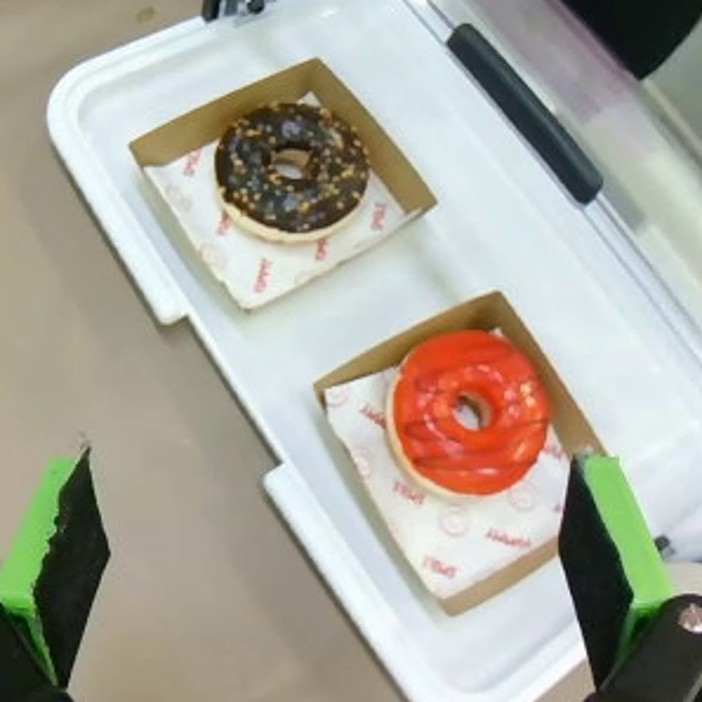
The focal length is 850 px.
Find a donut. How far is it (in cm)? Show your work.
Pixel: (458, 373)
Endpoints: (468, 330), (468, 495)
Span in pixels = 495 - 330 = 165 px
Real span: about 9.2 cm
Depth = focal length * real span / span in pixels = 850 * 9.2 / 165 = 47.4 cm
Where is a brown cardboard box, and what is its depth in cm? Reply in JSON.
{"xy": [488, 314], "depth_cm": 48.9}
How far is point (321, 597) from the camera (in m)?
0.43
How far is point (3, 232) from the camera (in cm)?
49.2
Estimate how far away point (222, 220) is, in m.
0.51
